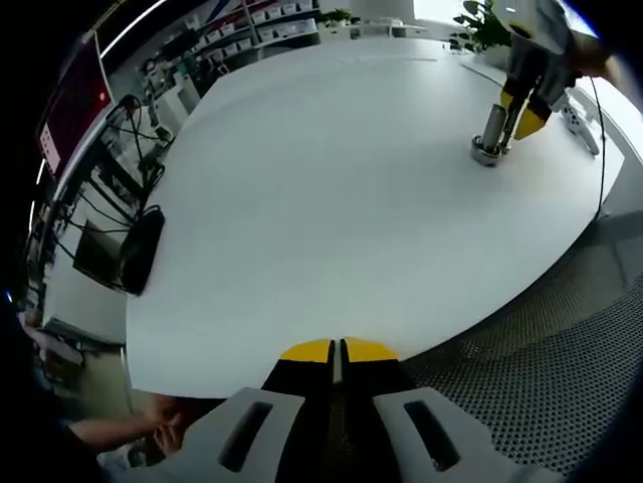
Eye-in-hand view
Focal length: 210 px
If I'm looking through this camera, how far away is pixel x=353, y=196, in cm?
18.0 cm
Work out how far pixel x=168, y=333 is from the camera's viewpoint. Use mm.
146 mm
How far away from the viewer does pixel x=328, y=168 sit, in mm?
202 mm
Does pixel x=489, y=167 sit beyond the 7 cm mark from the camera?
yes
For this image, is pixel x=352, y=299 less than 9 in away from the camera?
yes
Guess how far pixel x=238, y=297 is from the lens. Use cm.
15.3 cm
